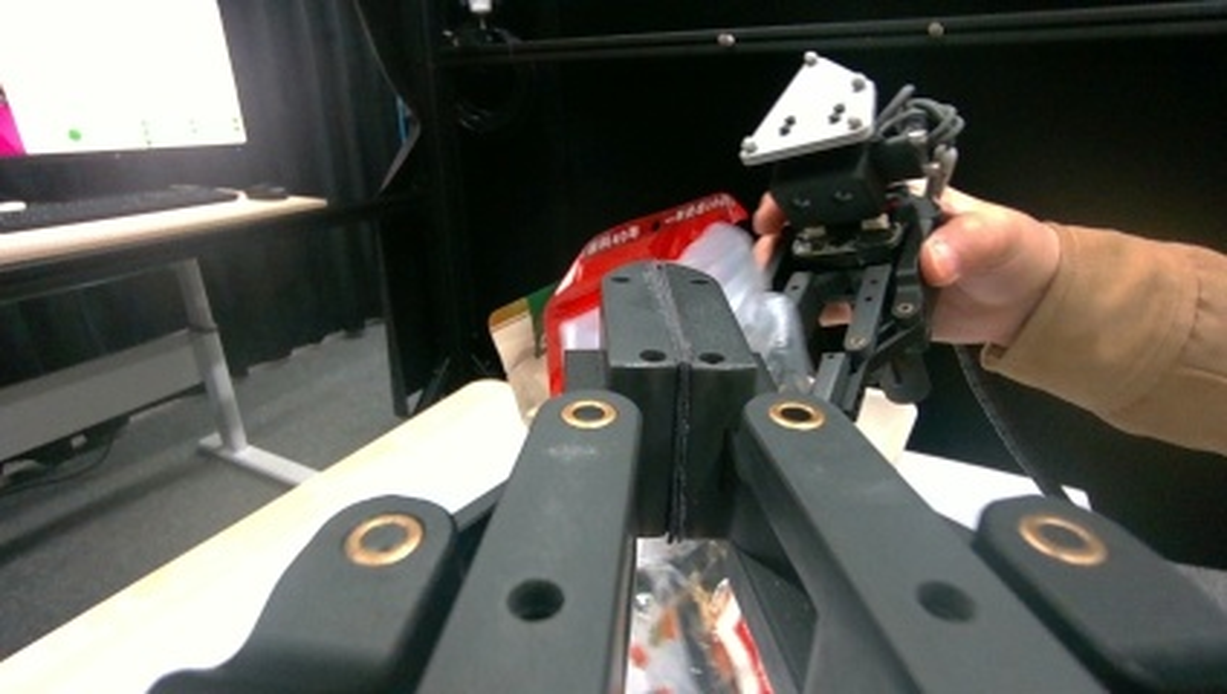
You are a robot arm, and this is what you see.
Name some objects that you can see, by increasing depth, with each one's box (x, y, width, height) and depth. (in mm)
red plastic snack bag: [544, 194, 206, 202]; 368 mm
desk: [0, 382, 1033, 312]; 381 mm
black keyboard: [0, 185, 240, 49]; 1128 mm
computer monitor: [0, 0, 246, 162]; 1327 mm
black computer mouse: [243, 182, 46, 18]; 1408 mm
desk: [0, 197, 327, 286]; 1454 mm

